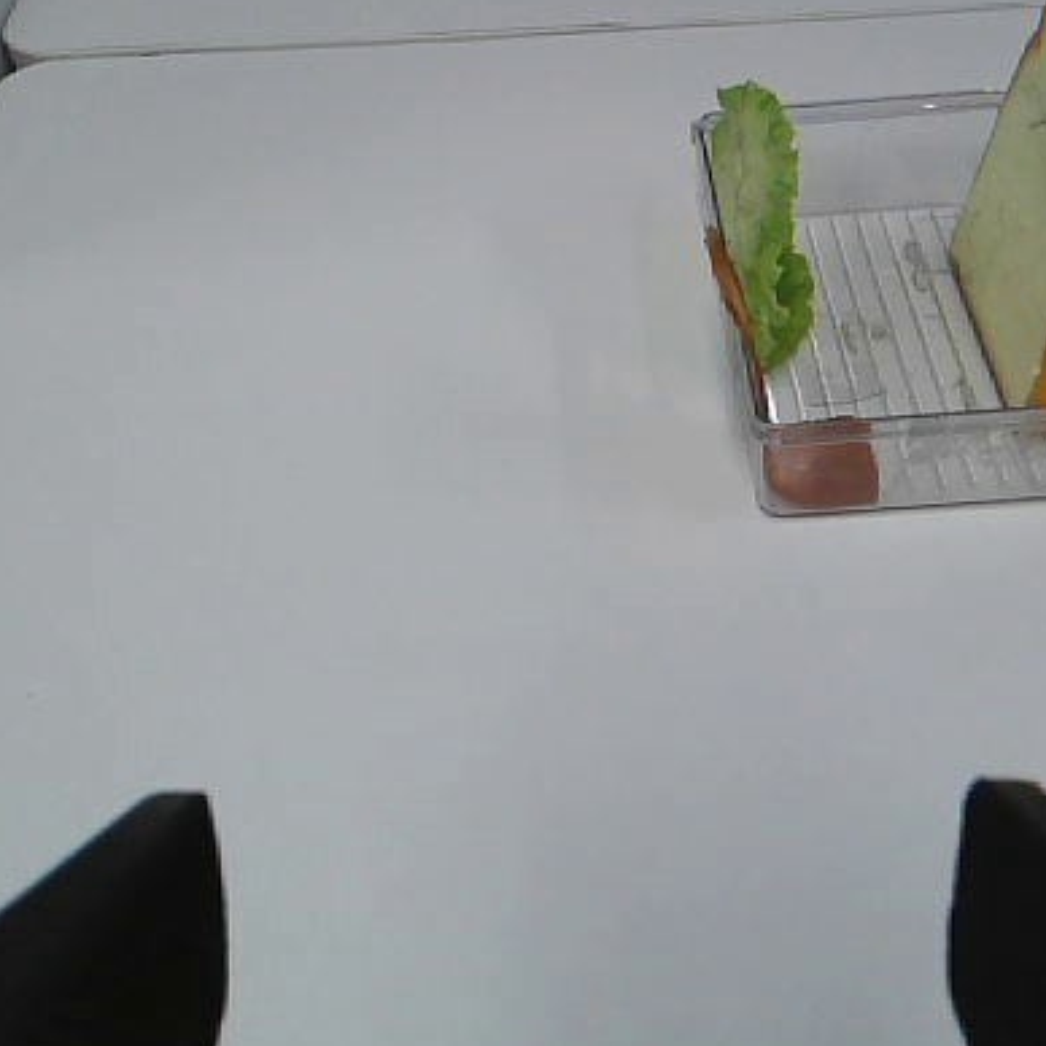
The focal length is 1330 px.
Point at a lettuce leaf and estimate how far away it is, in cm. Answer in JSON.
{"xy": [753, 144], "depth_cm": 49.4}
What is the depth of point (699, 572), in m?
0.456
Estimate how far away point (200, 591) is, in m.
0.457
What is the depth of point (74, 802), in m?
0.405
